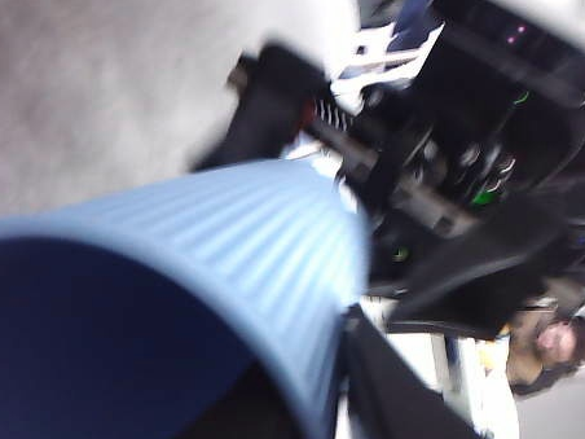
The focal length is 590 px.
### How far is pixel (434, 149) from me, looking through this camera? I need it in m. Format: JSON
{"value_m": 0.234}

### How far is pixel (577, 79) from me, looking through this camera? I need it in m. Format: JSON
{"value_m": 0.193}

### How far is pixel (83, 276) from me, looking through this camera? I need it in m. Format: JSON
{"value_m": 0.135}

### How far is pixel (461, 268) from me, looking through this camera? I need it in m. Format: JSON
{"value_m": 0.212}

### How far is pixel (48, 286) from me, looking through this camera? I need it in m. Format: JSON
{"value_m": 0.124}

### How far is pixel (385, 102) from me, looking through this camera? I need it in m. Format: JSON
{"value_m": 0.240}

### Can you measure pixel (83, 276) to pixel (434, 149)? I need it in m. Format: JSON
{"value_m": 0.149}

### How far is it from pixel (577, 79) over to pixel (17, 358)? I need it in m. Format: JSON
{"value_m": 0.183}

